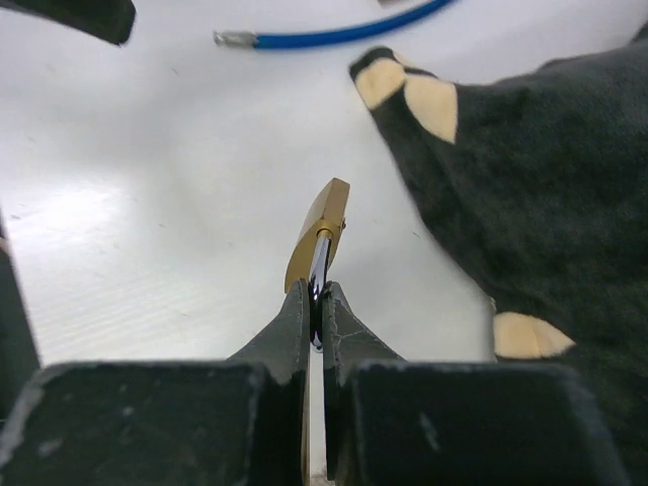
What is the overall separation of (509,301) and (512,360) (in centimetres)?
4.6

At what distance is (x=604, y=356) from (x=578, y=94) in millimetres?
164

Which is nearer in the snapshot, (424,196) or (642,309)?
(642,309)

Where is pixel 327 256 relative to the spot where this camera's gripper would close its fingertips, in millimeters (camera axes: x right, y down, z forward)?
(3, -12, 5)

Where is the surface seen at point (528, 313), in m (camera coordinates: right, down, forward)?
(0.154, 0.052, 0.296)

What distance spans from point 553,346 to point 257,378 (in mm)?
298

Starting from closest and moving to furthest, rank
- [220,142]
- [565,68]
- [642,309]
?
[642,309] → [565,68] → [220,142]

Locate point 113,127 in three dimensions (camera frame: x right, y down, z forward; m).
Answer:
(-0.164, -0.092, 0.306)

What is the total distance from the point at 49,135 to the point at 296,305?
0.945ft

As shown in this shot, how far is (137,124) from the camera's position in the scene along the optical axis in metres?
0.310

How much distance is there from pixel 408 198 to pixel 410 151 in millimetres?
47

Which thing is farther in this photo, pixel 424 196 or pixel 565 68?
pixel 424 196

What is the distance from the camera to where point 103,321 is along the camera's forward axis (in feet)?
0.951

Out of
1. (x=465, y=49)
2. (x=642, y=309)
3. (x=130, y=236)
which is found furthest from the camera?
(x=465, y=49)

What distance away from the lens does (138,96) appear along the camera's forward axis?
0.312 metres

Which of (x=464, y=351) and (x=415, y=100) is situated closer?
(x=415, y=100)

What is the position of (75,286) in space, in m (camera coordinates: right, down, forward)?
(-0.183, 0.031, 0.288)

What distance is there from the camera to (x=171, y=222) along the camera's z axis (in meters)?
0.307

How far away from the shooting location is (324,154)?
0.340m

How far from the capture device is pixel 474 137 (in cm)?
27.4

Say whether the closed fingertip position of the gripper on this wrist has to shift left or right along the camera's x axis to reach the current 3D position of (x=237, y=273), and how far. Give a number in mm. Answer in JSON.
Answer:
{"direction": "left", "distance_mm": 67}

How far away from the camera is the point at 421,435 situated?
31mm

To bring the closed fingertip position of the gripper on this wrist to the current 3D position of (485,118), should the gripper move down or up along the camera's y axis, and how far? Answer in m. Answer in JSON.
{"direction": "up", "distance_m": 0.103}

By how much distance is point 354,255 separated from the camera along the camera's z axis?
336 mm

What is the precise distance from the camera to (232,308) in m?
0.310

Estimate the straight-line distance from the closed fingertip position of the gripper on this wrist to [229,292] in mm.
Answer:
178

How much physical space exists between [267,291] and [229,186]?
9.0 cm
